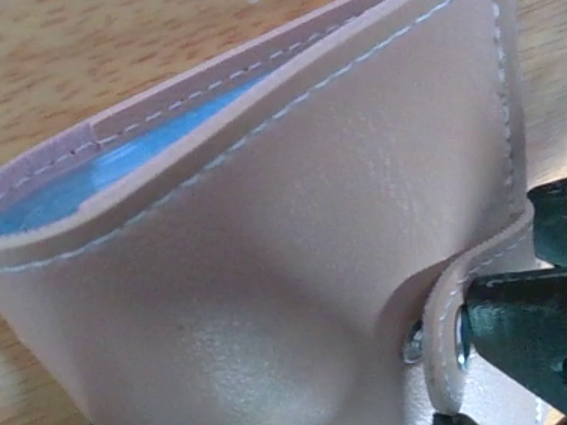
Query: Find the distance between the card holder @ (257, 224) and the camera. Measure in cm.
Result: Looks like 6.7 centimeters.
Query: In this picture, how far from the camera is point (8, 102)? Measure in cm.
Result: Maybe 6.9 centimeters.
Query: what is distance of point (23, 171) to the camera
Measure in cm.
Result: It's 6.9 centimeters away.
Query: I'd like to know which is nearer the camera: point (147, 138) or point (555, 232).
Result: Point (147, 138) is closer to the camera.
